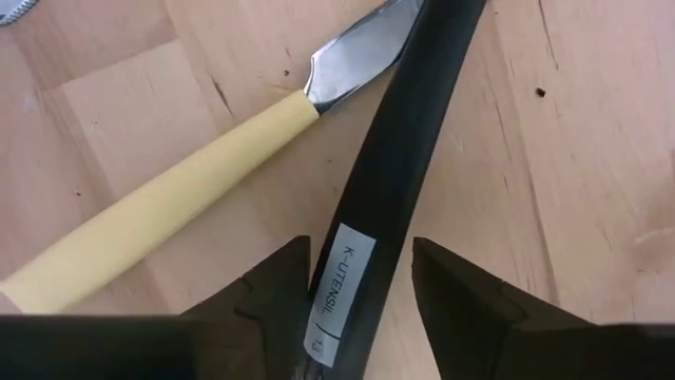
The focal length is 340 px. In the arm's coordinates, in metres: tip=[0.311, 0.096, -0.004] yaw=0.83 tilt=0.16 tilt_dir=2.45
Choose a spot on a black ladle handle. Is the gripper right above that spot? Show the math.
Black ladle handle: at (390, 179)
Going straight down, the gripper lands at: (367, 249)
Error right in the picture ≈ 0.003 m
Error up in the picture ≈ 0.026 m
Picture right, in the arm's axes = (cos(yaw), sin(yaw)) = (cos(0.83), sin(0.83)) = (0.675, 0.738)
Picture up, in the arm's axes = (-sin(yaw), cos(yaw)) = (-0.738, 0.675)
Move = error right · picture right + error up · picture up = 0.003 · (0.675, 0.738) + 0.026 · (-0.738, 0.675) = (-0.017, 0.020) m
New position = tip + move = (0.311, 0.096) + (-0.017, 0.020) = (0.294, 0.116) m
Distance to move = √((-0.017)² + 0.020²) = 0.026 m
Lined up (within 0.02 m)? 0.026 ≥ 0.02, so no
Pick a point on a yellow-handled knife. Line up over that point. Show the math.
Yellow-handled knife: at (159, 215)
Going straight down, the gripper lands at: (367, 249)
Error right in the picture ≈ -0.064 m
Error up in the picture ≈ 0.012 m
Picture right, in the arm's axes = (cos(yaw), sin(yaw)) = (cos(0.83), sin(0.83)) = (0.675, 0.738)
Picture up, in the arm's axes = (-sin(yaw), cos(yaw)) = (-0.738, 0.675)
Move = error right · picture right + error up · picture up = -0.064 · (0.675, 0.738) + 0.012 · (-0.738, 0.675) = (-0.052, -0.039) m
New position = tip + move = (0.311, 0.096) + (-0.052, -0.039) = (0.259, 0.057) m
Distance to move = √((-0.052)² + (-0.039)²) = 0.065 m
Already lined up (within 0.02 m)? 0.065 ≥ 0.02, so no
